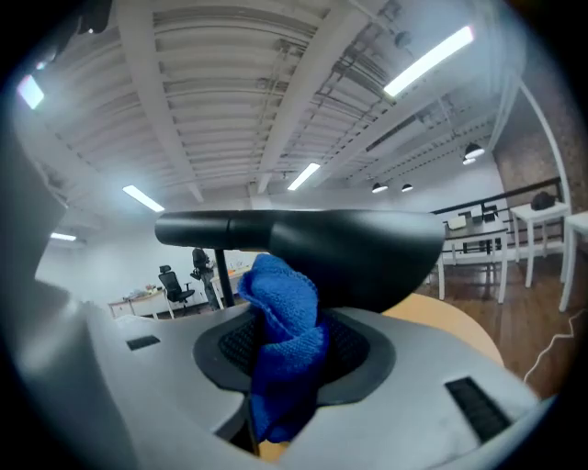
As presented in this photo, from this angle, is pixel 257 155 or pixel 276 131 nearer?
pixel 276 131

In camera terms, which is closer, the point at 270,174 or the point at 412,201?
the point at 270,174

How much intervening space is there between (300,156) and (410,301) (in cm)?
332.2

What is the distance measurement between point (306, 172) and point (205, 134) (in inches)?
75.79

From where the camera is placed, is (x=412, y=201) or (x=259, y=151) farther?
(x=412, y=201)

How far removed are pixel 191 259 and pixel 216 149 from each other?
267.5 cm

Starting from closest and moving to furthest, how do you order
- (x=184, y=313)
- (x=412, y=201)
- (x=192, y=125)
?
(x=192, y=125), (x=184, y=313), (x=412, y=201)

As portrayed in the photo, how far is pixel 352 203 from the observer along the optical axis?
17.189ft

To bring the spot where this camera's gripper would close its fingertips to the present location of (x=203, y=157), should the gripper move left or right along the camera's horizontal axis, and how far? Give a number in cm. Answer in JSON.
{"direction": "left", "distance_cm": 168.5}

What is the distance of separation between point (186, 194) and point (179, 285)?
2369 mm

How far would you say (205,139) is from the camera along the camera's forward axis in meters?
1.75

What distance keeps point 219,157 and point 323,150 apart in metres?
2.30

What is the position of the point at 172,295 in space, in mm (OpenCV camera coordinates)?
(-2743, 1448, 2329)

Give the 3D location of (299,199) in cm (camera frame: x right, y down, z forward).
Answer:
(18.1, -102.0, 443.4)

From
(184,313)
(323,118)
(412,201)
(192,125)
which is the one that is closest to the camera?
(192,125)

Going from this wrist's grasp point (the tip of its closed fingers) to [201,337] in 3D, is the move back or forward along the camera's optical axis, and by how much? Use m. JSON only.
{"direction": "back", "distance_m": 0.061}

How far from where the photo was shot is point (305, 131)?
2.22 metres

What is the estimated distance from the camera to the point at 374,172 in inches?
157.65

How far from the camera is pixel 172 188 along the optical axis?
2591 millimetres

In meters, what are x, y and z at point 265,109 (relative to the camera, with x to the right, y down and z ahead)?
(-0.414, -1.712, 1.554)

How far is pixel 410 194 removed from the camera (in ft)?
12.12

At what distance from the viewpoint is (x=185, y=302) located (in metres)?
2.50

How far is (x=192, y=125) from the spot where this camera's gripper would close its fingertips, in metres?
2.45

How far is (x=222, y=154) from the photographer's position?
2255mm

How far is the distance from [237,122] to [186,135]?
0.81 metres

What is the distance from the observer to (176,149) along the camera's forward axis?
1485 millimetres

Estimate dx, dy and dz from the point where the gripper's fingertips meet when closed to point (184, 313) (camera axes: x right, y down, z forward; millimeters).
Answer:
(-2607, 1913, 2356)
